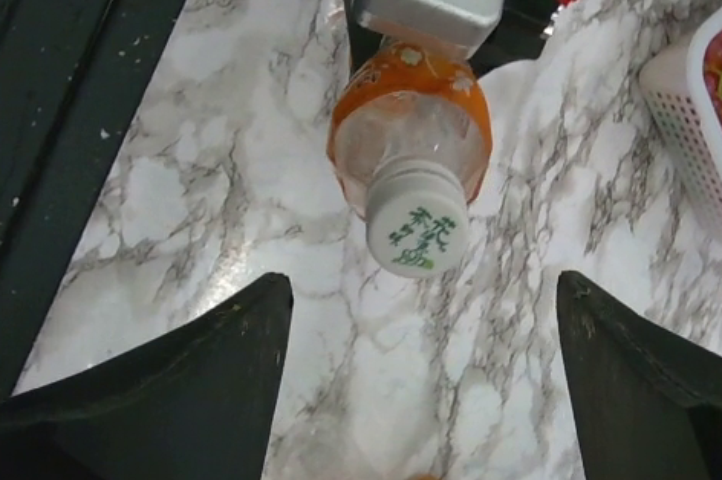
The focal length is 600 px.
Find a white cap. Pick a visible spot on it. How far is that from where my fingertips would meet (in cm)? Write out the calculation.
Where the fingertips would meet: pixel (421, 287), depth ≈ 14.9 cm
White cap: pixel (416, 213), depth ≈ 17.3 cm
Forward = object depth - fingertip depth = 17.3 - 14.9 = 2.4 cm
Right of the fingertips ≈ -0.2 cm
Down from the fingertips ≈ -1.8 cm
Straight-line distance = √(forward² + right² + down²) = √(2.4² + (-0.2)² + (-1.8)²) = 3.0 cm
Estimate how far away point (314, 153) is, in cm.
43.0
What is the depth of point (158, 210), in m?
0.391
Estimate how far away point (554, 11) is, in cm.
18.0
